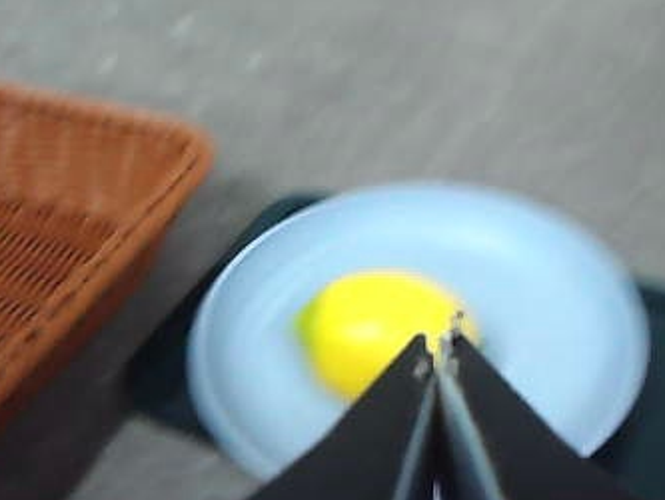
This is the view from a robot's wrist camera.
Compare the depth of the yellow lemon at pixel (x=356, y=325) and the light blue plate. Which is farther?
the light blue plate
